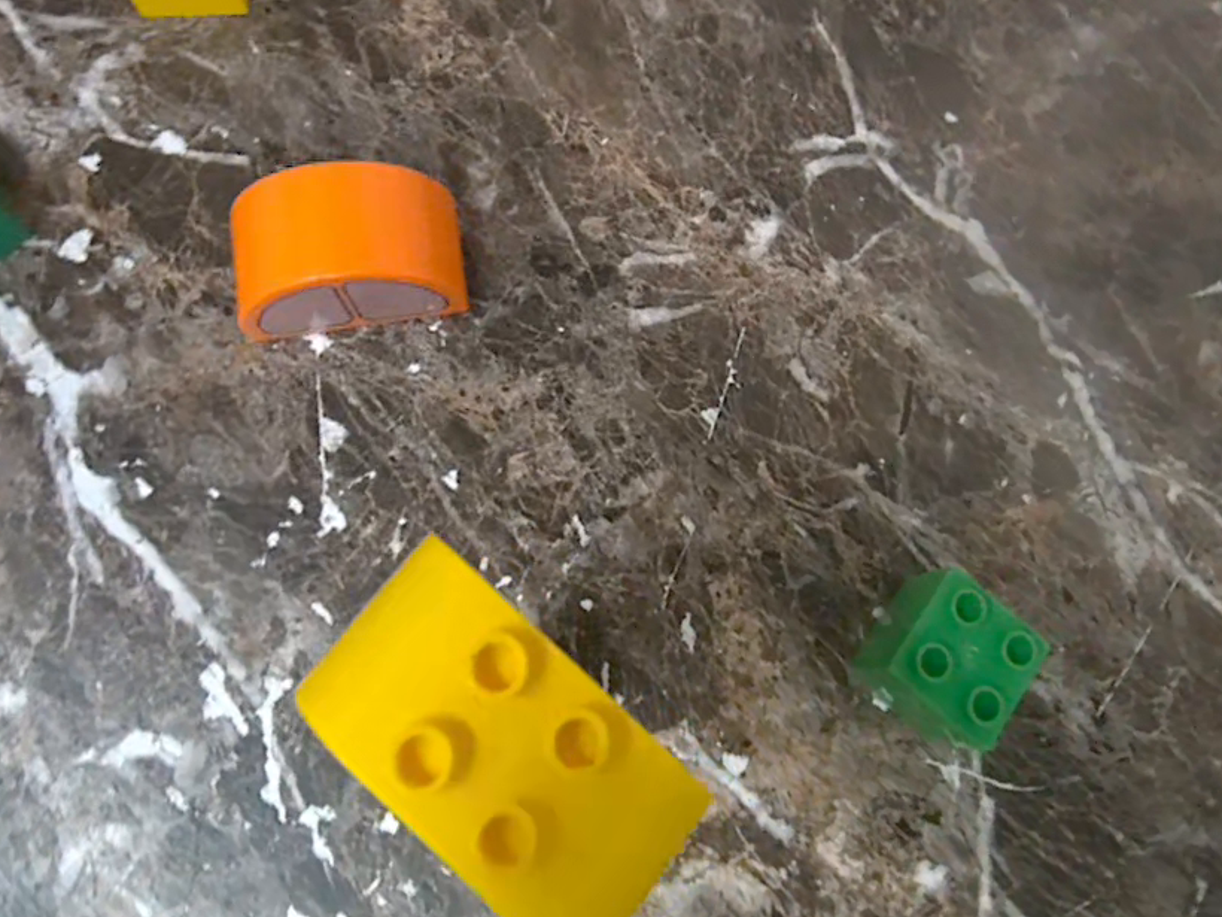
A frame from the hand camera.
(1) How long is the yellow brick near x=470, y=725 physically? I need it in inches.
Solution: Approximately 2.3 inches
